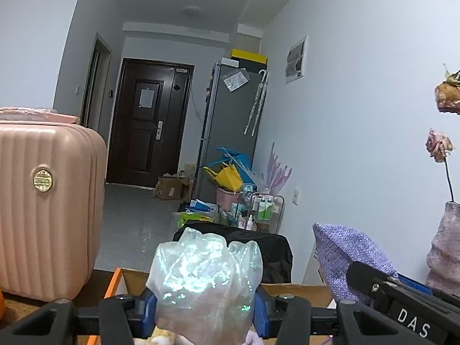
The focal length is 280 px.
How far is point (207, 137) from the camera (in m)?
2.761
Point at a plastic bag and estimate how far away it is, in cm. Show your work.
Location: (204, 283)
Edge pixels: (148, 279), (253, 302)
Apparent size = √((253 − 148)² + (302 − 279)²) = 107 px
Real size ≈ 4.8 cm
Depth = focal length × real size ÷ apparent size = 280 × 4.8 ÷ 107 = 12.6 cm
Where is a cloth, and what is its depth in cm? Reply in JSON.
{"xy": [275, 249], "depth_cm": 111.1}
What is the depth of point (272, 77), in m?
2.461
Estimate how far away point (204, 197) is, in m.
2.980
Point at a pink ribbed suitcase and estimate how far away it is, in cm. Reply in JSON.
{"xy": [9, 196], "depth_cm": 27.0}
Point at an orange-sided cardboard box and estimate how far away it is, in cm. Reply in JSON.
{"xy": [127, 281], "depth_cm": 34.2}
